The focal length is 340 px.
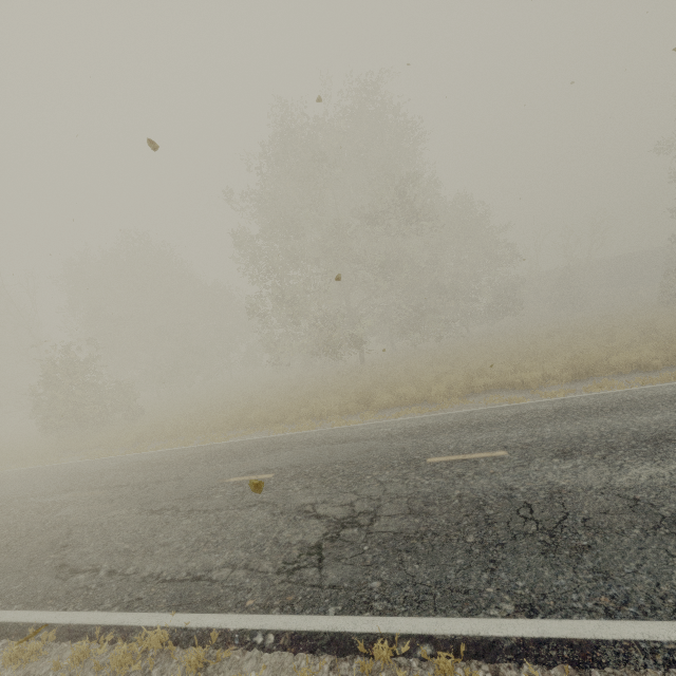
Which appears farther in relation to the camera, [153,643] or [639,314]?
[639,314]

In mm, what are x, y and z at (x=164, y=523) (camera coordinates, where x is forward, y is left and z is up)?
(6551, 3368, -3593)

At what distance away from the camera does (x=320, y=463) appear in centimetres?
793

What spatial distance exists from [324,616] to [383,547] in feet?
3.83

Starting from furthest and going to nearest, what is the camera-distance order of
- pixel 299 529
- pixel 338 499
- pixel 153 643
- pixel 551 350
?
pixel 551 350 > pixel 338 499 > pixel 299 529 > pixel 153 643

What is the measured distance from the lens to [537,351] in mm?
17625

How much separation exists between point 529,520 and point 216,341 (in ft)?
113

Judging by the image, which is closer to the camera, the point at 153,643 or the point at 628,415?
the point at 153,643

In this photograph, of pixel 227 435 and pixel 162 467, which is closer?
pixel 162 467

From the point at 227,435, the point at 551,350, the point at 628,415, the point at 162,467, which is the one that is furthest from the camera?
the point at 551,350

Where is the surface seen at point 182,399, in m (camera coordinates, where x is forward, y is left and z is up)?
(28.47, 13.12, -5.20)

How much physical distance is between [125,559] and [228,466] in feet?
11.5

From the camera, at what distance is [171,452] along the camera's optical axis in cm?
1208

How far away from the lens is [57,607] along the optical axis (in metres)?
4.82

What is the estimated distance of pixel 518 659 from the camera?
298 cm

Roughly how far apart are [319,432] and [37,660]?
7.44m

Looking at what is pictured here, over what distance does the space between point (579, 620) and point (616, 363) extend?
1102cm

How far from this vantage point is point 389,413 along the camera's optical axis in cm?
1210

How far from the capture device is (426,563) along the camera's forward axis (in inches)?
164

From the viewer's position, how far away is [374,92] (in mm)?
20594

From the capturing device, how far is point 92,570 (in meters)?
5.50
